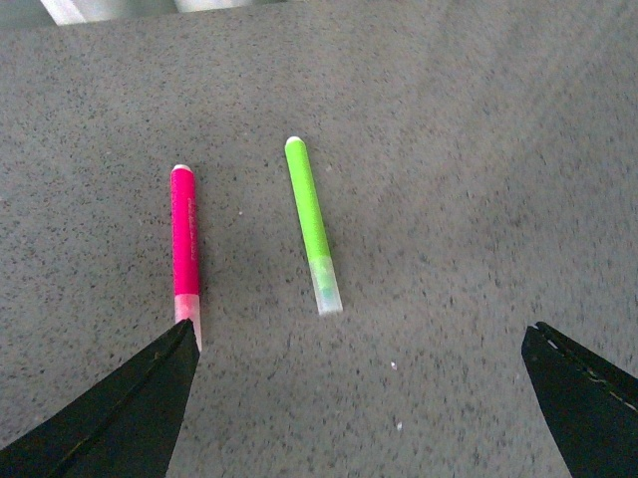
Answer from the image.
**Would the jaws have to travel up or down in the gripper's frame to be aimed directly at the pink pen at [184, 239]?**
Down

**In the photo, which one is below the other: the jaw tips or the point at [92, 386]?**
The point at [92, 386]

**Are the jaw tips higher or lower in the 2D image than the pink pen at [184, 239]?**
Lower

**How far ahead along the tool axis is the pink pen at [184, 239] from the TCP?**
About 5.9 in

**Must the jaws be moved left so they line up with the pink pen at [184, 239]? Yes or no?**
Yes

